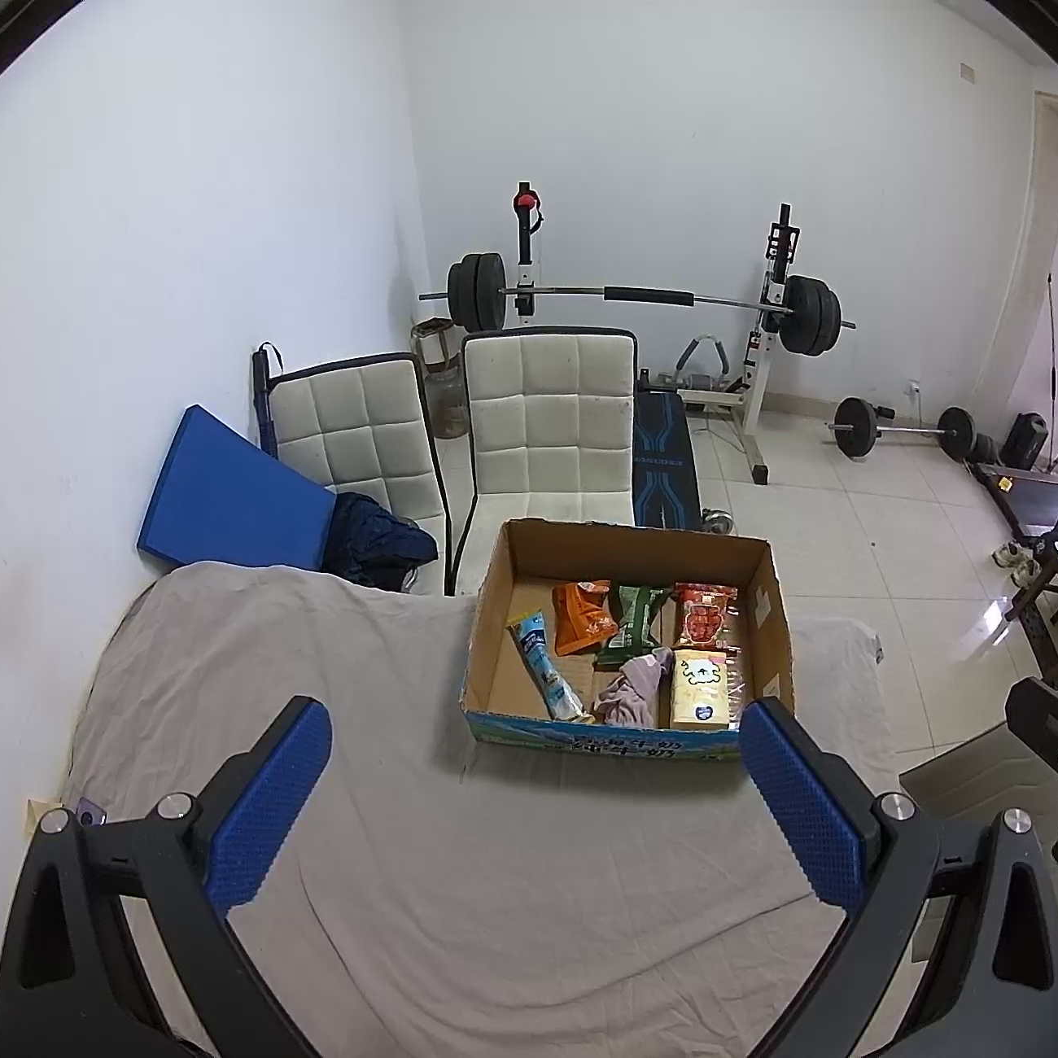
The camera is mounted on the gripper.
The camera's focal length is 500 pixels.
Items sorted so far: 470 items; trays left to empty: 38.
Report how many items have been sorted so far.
470 items
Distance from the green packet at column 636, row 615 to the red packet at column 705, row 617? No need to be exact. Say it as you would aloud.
Nine centimetres.
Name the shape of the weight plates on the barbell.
round discs
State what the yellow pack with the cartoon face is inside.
The yellow pack is in an open cardboard box.
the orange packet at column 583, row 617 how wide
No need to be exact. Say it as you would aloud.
Seven centimetres.
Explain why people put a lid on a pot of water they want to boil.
A lid traps heat and steam, so the water boils faster.
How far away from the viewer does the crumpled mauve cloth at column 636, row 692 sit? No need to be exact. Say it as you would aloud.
Fifty-two centimetres.
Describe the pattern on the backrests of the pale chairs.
The backrests have a grid of padded squares.
